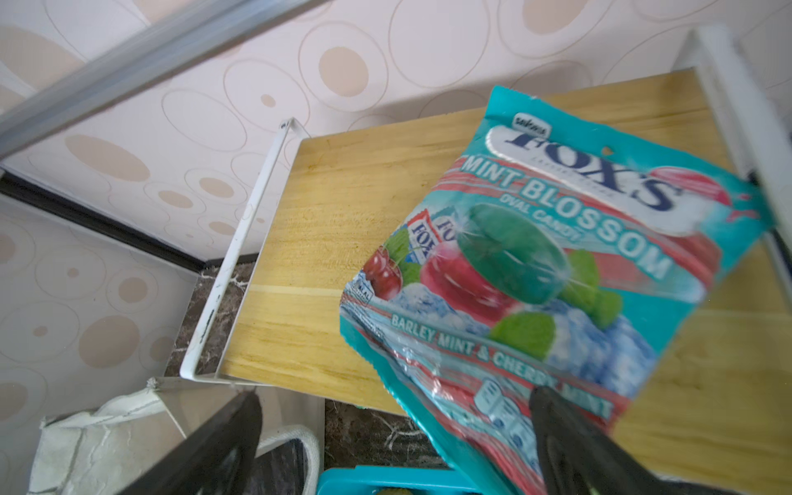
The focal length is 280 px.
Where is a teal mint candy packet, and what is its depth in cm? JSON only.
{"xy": [557, 265], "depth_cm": 11.2}
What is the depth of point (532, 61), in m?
0.303
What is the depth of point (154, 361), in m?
0.691
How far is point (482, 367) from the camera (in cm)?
10.7
